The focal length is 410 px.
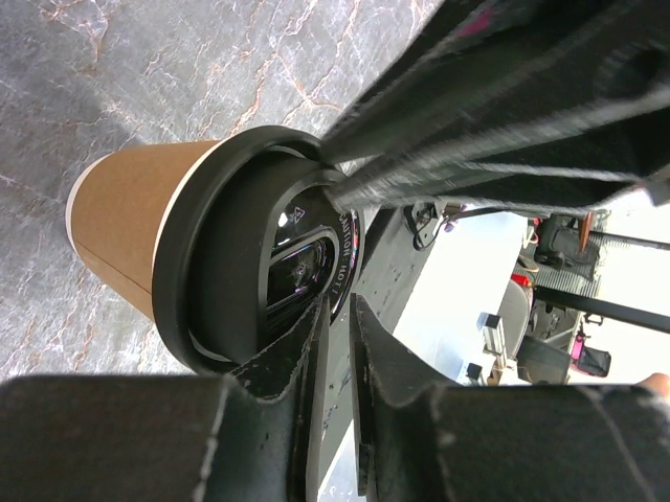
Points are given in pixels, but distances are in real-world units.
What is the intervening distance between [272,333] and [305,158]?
0.183ft

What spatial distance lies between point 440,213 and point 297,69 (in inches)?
11.16

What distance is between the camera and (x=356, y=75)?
31.1cm

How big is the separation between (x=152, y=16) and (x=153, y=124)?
4.6 cm

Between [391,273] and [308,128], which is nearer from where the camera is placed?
[308,128]

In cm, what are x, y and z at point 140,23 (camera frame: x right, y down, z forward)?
(-8.7, -10.0, 17.7)

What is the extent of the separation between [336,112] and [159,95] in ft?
0.461

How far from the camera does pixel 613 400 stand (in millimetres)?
33

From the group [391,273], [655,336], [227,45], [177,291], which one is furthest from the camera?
[655,336]

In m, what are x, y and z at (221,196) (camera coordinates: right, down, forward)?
(-0.033, -0.015, 0.112)

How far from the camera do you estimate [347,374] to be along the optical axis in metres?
0.397

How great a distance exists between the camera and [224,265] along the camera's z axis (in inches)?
4.19

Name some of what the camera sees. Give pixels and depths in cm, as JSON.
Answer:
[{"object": "lid", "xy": [236, 261], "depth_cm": 10.6}]

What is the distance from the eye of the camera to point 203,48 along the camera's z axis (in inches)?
8.01

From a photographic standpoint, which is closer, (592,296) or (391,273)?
(391,273)

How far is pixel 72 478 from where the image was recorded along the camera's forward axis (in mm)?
29

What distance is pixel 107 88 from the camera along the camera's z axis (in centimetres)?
17.1

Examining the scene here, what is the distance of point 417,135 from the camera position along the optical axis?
9.9cm
